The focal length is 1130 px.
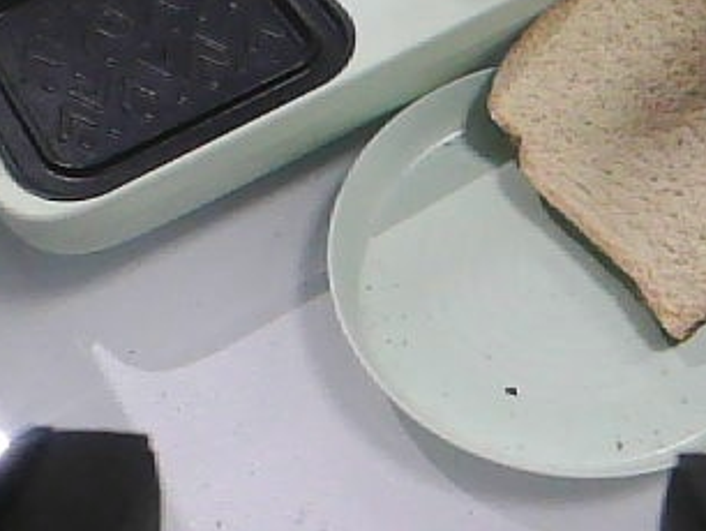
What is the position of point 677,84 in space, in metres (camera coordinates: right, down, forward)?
(0.127, -0.071, 0.437)

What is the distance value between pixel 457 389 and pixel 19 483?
1.030 feet

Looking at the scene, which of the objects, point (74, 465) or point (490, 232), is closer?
point (74, 465)

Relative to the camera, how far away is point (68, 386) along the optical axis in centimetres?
42.7

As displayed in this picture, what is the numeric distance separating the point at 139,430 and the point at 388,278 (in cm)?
10.8

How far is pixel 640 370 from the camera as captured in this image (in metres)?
0.406

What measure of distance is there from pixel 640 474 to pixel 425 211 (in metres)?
0.137

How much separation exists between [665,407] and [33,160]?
0.242m

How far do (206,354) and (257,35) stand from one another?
0.404 ft

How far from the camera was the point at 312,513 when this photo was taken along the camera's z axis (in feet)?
1.294

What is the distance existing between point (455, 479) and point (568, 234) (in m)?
0.110

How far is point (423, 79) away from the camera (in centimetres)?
44.6

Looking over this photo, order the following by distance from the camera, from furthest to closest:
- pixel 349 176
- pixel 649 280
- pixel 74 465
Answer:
pixel 349 176
pixel 649 280
pixel 74 465

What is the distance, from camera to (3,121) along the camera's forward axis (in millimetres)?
423

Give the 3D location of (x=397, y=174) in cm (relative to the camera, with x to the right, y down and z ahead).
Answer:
(1.8, -3.7, 45.8)

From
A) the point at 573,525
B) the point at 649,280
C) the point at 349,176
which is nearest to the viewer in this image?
the point at 573,525

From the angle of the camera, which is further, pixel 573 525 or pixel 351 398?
pixel 351 398

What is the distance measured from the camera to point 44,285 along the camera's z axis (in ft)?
1.481

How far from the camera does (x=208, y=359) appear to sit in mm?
429

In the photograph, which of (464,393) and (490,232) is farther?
(490,232)

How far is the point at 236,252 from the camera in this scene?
453 millimetres

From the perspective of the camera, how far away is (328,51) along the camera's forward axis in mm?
426

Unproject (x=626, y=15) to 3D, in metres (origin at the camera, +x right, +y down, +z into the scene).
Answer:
(0.111, -0.102, 0.454)
